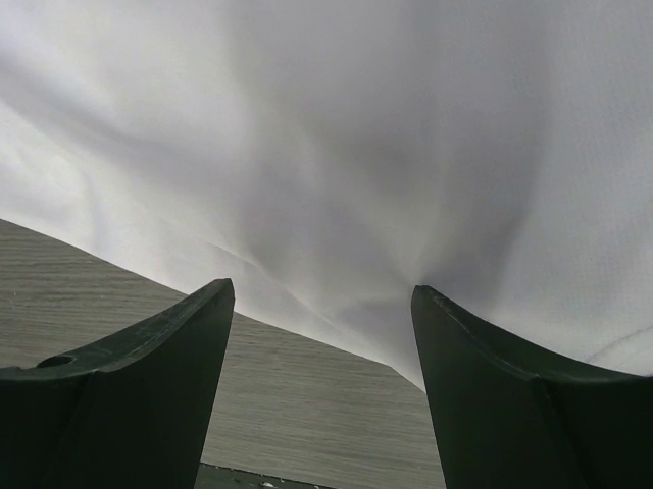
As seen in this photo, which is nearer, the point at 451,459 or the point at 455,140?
the point at 451,459

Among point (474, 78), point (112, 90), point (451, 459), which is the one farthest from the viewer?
point (112, 90)

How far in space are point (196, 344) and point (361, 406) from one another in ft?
0.375

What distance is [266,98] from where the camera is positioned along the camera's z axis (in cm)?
14.1

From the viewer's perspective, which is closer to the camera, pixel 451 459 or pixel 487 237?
pixel 451 459

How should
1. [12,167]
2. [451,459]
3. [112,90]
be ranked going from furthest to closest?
1. [12,167]
2. [112,90]
3. [451,459]

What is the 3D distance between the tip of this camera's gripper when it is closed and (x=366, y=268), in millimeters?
22

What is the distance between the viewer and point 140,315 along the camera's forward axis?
20.9 cm

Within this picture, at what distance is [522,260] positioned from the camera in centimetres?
14.1

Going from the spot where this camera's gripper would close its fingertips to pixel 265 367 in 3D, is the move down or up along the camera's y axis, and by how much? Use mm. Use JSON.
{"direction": "down", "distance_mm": 44}

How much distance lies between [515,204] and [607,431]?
9.6 cm

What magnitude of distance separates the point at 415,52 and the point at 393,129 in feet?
0.080

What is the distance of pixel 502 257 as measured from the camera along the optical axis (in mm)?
142

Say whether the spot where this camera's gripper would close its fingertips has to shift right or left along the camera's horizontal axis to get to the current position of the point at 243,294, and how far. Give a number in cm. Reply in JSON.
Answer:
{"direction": "left", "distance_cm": 3.6}

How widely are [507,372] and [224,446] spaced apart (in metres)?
0.219

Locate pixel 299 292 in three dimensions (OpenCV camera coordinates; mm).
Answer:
(-12, 21, 174)

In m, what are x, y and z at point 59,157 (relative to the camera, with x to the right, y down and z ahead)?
(-0.120, -0.039, 0.176)

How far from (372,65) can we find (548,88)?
5.3 centimetres

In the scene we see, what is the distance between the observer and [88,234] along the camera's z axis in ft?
0.627

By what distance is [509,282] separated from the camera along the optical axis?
14.6 cm

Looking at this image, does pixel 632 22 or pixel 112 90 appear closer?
pixel 632 22

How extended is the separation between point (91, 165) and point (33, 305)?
0.115m

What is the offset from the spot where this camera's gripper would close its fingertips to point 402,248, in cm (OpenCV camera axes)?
(3.1, -1.6, 0.1)

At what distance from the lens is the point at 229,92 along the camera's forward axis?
0.143 m

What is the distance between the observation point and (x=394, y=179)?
140mm

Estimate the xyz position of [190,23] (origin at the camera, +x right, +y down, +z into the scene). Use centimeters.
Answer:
(-4.7, -7.6, 13.6)

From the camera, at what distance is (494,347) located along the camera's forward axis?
8.4 cm
